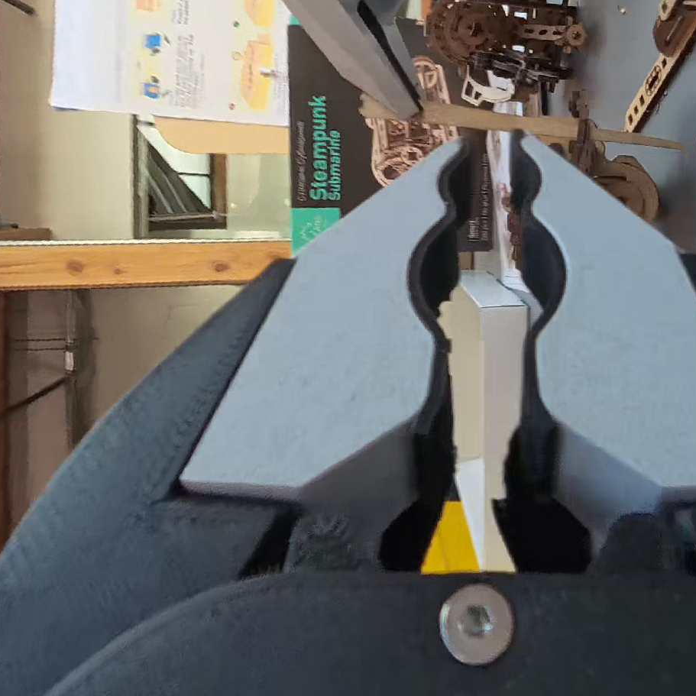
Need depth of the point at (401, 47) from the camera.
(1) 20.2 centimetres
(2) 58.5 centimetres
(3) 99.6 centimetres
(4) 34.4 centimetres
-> (1)
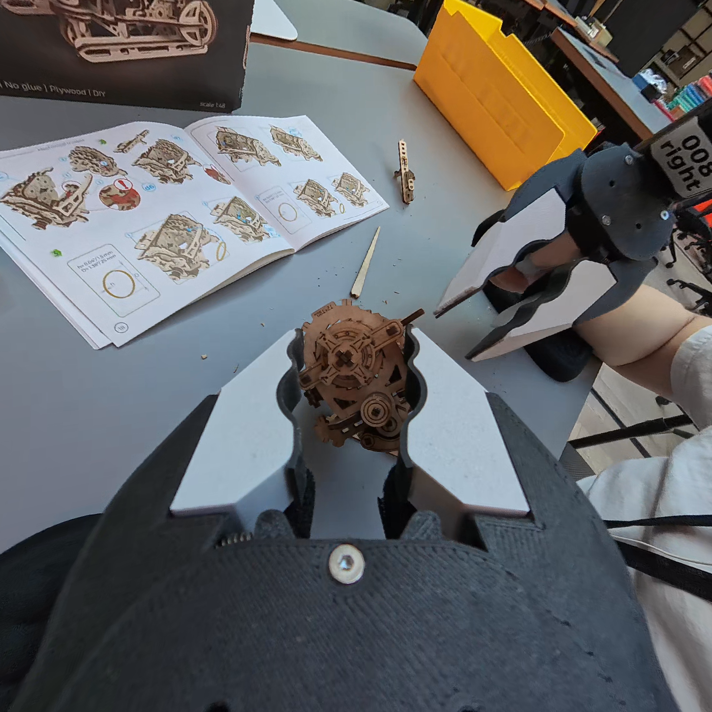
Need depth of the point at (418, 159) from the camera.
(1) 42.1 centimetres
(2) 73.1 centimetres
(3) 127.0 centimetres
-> (1)
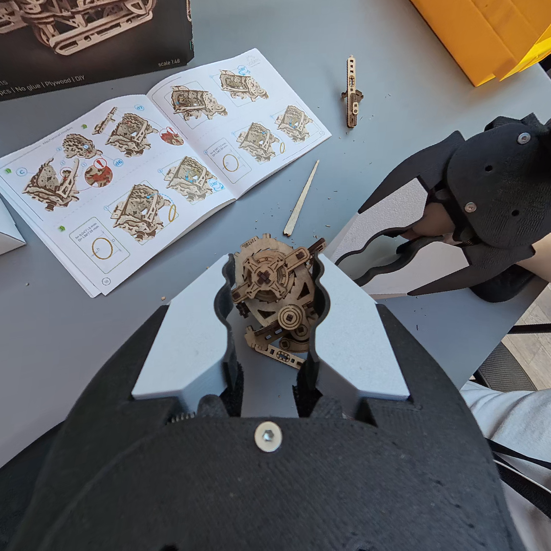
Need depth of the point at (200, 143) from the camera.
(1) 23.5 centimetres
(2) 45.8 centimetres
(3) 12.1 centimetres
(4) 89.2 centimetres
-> (1)
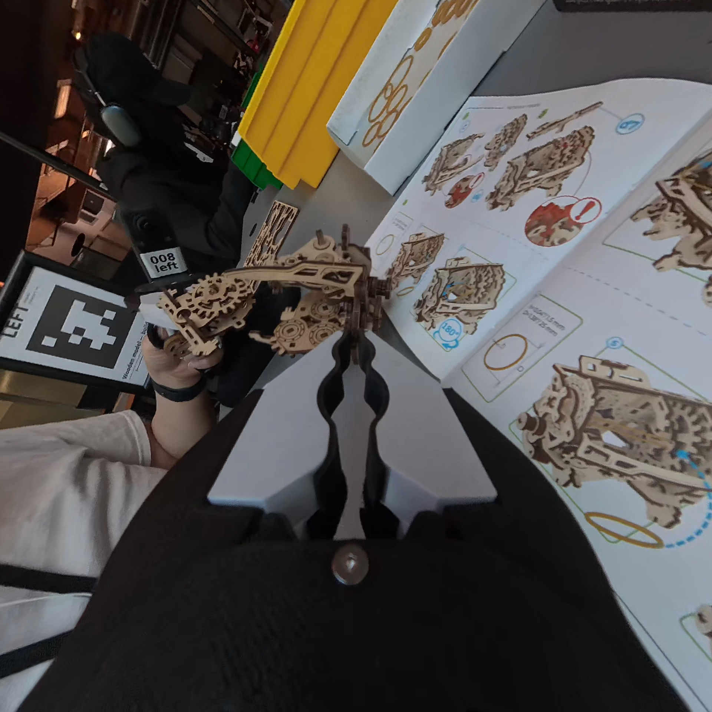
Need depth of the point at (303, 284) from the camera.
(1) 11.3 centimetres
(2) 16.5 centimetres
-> (2)
